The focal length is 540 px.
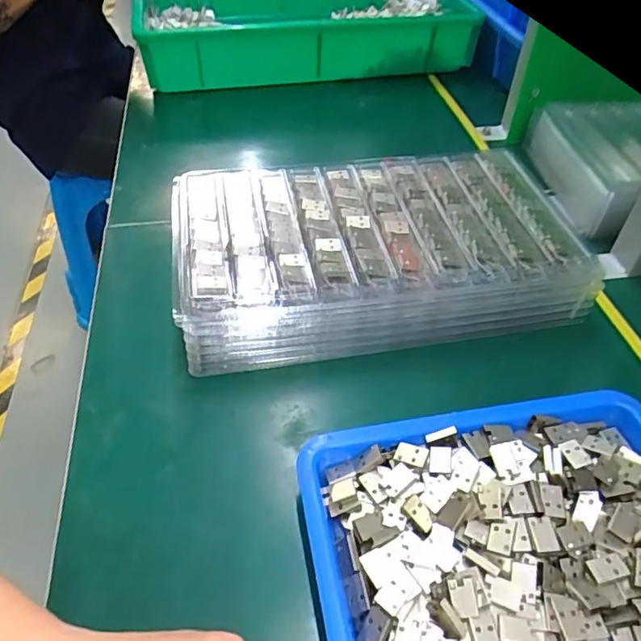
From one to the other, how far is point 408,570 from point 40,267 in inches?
62.22

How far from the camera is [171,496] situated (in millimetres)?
313

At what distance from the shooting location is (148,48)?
2.075 feet

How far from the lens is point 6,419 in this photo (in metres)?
1.241

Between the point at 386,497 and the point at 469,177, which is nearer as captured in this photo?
the point at 386,497

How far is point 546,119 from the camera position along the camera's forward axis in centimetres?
55.9

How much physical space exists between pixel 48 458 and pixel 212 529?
1.037 metres

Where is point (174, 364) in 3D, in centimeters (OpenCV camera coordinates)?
(-10.2, 3.1, 37.9)

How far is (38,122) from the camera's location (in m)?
1.057

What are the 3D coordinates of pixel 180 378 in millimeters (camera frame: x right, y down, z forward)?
(-96, 40, 372)

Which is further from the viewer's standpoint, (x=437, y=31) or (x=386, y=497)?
(x=437, y=31)

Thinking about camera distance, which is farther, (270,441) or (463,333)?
(463,333)

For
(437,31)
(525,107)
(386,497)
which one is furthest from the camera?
(437,31)

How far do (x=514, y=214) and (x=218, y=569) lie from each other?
324mm

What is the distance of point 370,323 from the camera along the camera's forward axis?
1.203ft

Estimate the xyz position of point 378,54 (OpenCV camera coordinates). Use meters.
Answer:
(0.072, -0.332, 0.675)

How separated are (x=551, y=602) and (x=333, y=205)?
29.5 cm

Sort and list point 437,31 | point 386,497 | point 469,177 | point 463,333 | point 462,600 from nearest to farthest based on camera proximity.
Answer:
1. point 462,600
2. point 386,497
3. point 463,333
4. point 469,177
5. point 437,31

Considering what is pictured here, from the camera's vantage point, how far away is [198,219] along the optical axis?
450mm

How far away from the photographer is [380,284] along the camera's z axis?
1.196 feet

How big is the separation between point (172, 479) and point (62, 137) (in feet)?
3.137

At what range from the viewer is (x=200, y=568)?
11.56 inches

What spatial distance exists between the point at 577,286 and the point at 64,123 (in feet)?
3.281
